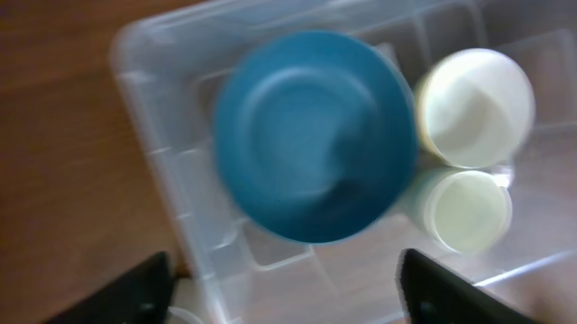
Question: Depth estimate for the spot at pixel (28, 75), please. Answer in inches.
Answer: 12.7 in

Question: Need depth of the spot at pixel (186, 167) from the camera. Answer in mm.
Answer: 236 mm

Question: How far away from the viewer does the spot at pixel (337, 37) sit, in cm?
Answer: 27.7 cm

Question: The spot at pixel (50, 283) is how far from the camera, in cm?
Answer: 34.4 cm

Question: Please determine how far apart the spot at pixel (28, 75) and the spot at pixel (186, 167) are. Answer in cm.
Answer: 24.5 cm

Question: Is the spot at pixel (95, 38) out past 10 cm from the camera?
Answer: yes

